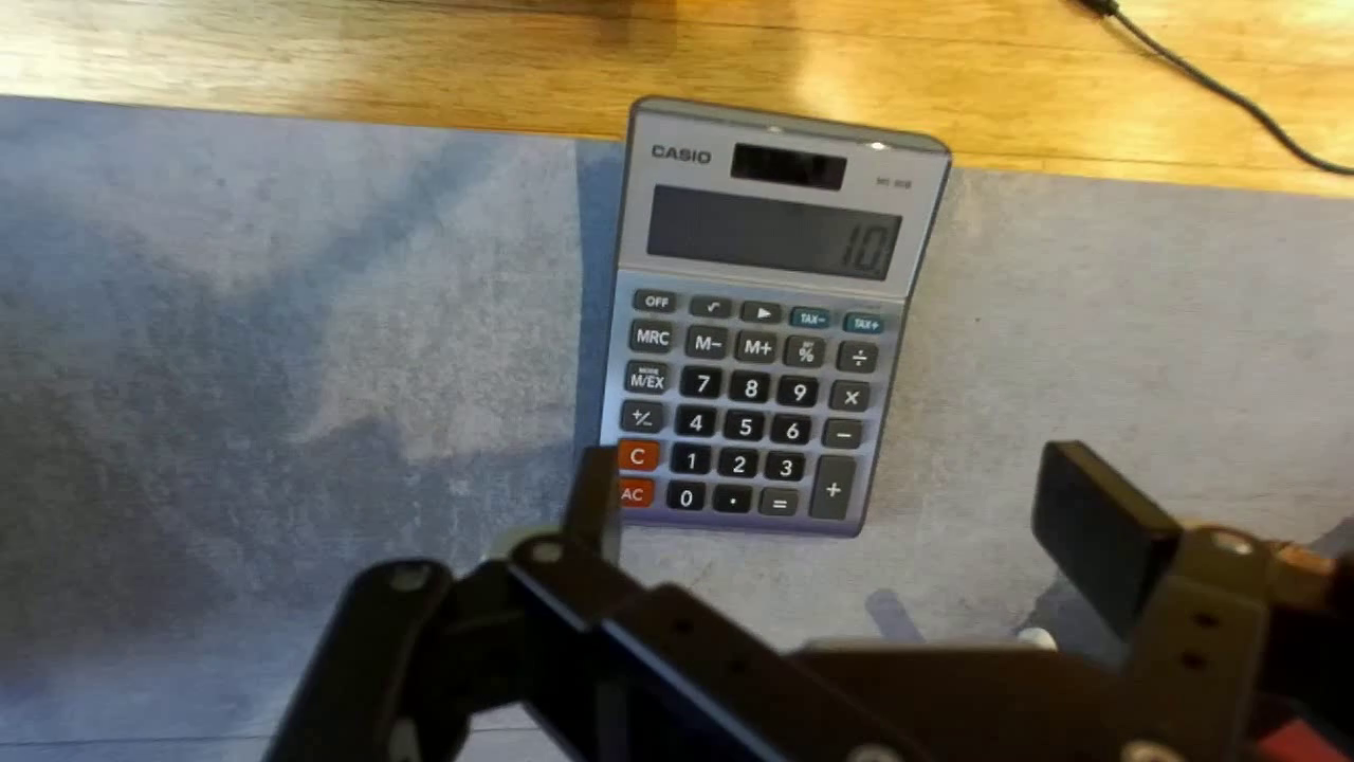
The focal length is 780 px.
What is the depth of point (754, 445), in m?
0.28
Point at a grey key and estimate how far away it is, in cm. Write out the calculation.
Location: (834, 479)
Endpoints: (827, 517), (839, 456)
Span in pixels = √((839 - 827)² + (517 - 456)²) = 62 px
Real span ≈ 2.4 cm
Depth = focal length · real span / span in pixels = 780 · 2.4 / 62 = 30.2 cm
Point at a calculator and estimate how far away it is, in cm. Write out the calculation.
Location: (778, 204)
Endpoints: (742, 529), (793, 116)
Span in pixels = √((793 - 742)² + (529 - 116)²) = 416 px
Real span ≈ 14.4 cm
Depth = focal length · real span / span in pixels = 780 · 14.4 / 416 = 27.0 cm
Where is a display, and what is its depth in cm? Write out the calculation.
Location: (712, 225)
Endpoints: (651, 219), (891, 250)
Span in pixels = √((891 - 651)² + (250 - 219)²) = 242 px
Real span ≈ 8.1 cm
Depth = focal length · real span / span in pixels = 780 · 8.1 / 242 = 26.1 cm
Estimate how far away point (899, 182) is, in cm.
24.8
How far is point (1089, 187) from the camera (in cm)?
28.2
